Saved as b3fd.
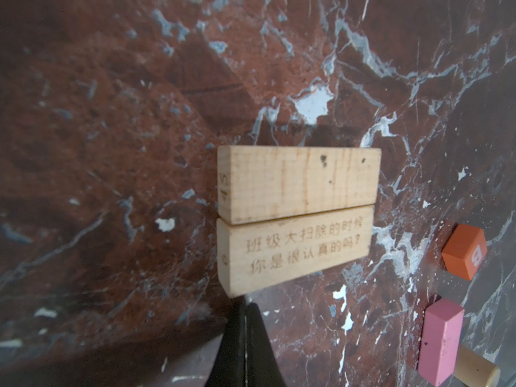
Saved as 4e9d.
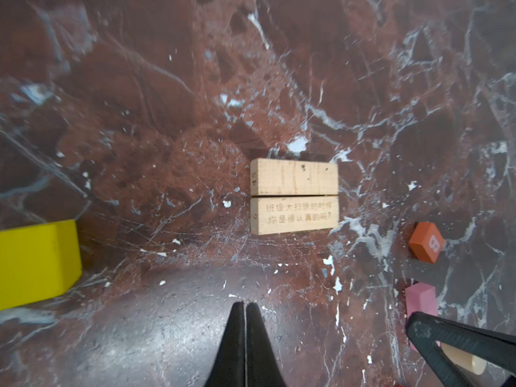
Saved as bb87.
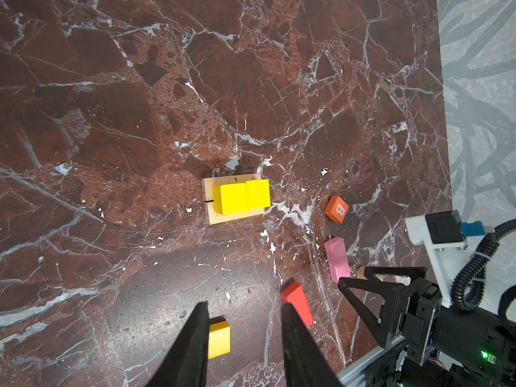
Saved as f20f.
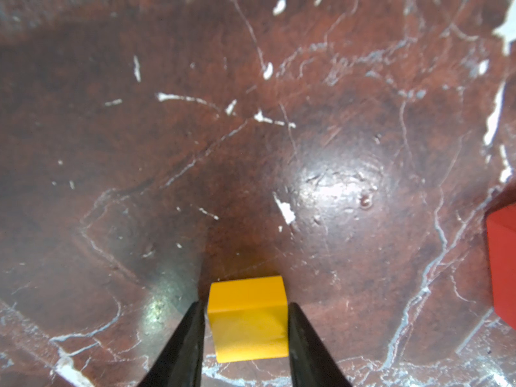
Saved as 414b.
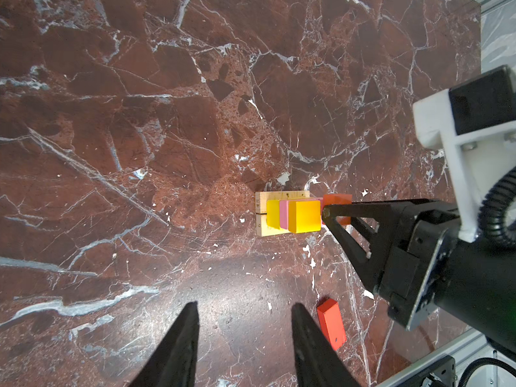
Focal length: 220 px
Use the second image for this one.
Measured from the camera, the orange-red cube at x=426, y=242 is 0.239 m away.
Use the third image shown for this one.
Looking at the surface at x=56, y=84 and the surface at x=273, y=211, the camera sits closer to the surface at x=56, y=84.
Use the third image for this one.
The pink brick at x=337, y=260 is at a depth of 0.345 m.
